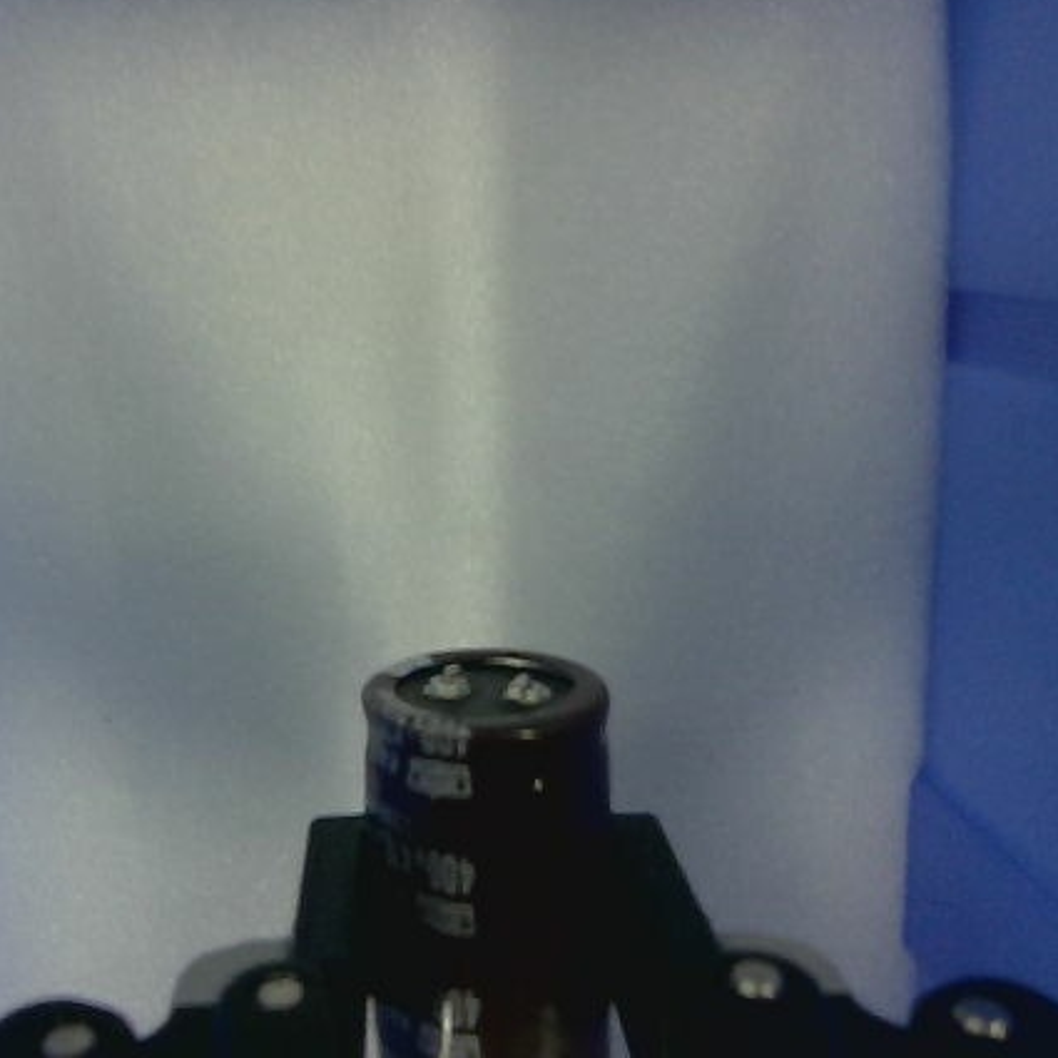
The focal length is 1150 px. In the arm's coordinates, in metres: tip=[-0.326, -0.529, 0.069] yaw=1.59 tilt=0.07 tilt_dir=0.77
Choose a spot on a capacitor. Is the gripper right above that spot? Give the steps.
Capacitor: at (486, 740)
Going straight down, the gripper lands at: (483, 885)
Gap right in the image ≈ -0.003 m
Gap up in the image ≈ 0.032 m
Image right, in the arm's axes = (cos(yaw), sin(yaw)) = (cos(1.59), sin(1.59)) = (-0.019, 1.000)
Image up, in the arm's axes = (-sin(yaw), cos(yaw)) = (-1.000, -0.019)
Move = gap right * image right + gap up * image up = -0.003 * (-0.019, 1.000) + 0.032 * (-1.000, -0.019) = (-0.032, -0.004) m
Goal = tip + move = (-0.326, -0.529) + (-0.032, -0.004) = (-0.358, -0.533) m
Distance to move = sqrt((-0.032)^2 + (-0.004)^2) = 0.032 m
Lined up (within 0.02 m)? 0.032 >= 0.02, so no
